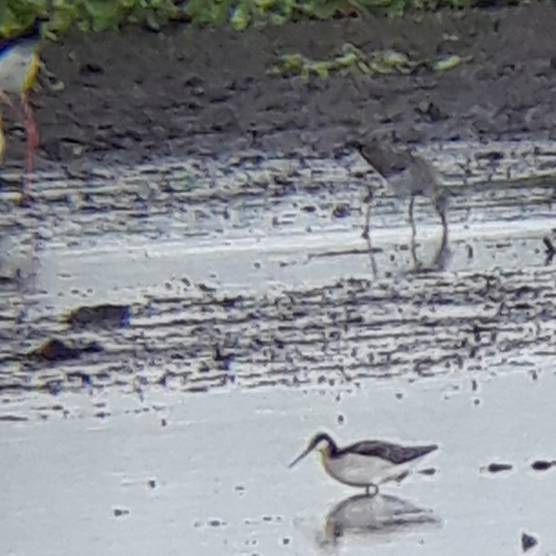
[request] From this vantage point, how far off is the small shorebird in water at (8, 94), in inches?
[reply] Approx. 134 in.
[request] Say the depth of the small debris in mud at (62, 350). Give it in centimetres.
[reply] Approx. 351 cm.
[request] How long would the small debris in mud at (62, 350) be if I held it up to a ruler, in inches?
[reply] Approx. 6 in.
